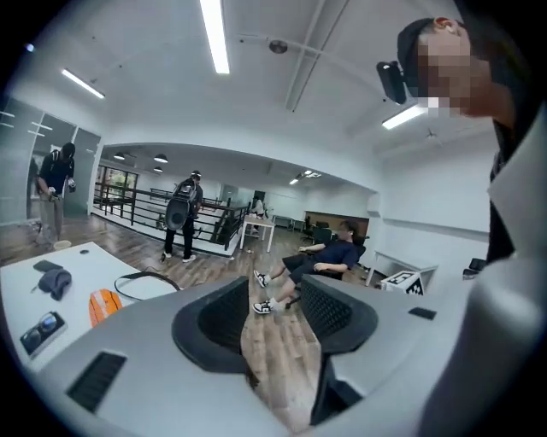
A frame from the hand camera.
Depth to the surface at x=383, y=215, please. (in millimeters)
roughly 2795 millimeters

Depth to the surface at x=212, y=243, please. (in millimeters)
roughly 2760 millimeters

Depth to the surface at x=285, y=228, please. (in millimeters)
roughly 5471 millimeters

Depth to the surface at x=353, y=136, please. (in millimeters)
roughly 2591 millimeters

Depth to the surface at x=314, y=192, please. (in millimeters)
roughly 5156 millimeters

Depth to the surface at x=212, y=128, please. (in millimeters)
roughly 2252 millimeters

